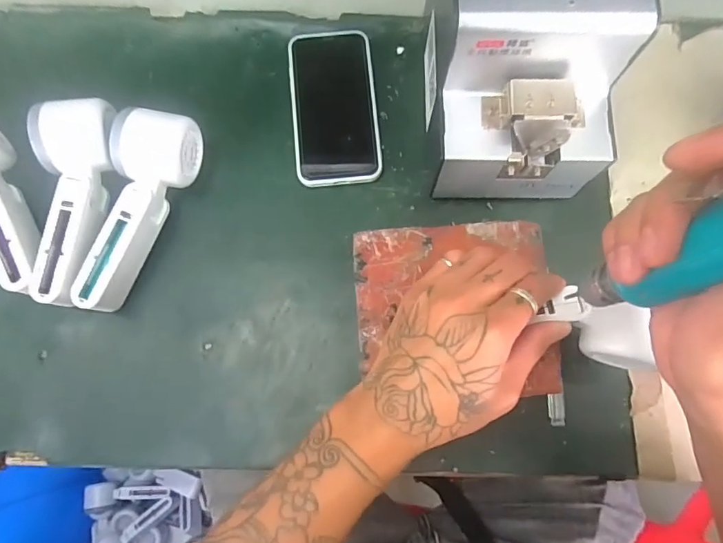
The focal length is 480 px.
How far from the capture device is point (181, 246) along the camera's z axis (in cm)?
40.6

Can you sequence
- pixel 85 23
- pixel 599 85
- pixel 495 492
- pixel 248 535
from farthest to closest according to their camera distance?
1. pixel 495 492
2. pixel 85 23
3. pixel 599 85
4. pixel 248 535

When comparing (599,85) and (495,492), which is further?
(495,492)

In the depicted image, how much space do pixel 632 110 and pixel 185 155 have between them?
16.57 inches

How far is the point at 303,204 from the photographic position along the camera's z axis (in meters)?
0.414

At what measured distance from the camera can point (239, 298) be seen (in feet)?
1.305

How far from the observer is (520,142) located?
337 millimetres

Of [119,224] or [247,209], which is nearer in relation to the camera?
[119,224]

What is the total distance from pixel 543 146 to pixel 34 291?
38.9 cm

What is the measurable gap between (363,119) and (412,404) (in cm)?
25.8

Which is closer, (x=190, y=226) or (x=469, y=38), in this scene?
(x=469, y=38)

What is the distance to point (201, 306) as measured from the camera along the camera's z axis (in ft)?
1.297

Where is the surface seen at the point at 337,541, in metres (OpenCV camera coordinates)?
(-0.014, 0.158, 0.281)

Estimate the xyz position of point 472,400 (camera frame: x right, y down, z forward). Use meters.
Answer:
(0.063, 0.073, 0.271)

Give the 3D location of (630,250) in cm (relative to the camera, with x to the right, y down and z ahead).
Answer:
(11.6, -0.9, 20.4)

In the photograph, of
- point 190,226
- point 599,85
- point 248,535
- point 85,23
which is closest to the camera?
point 248,535

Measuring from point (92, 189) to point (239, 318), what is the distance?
0.159m

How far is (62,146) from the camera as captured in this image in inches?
15.03

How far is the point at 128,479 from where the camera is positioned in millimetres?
993

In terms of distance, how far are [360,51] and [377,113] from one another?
2.42 inches

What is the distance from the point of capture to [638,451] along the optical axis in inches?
14.34

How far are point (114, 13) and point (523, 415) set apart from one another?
0.510 m

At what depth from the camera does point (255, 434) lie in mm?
372
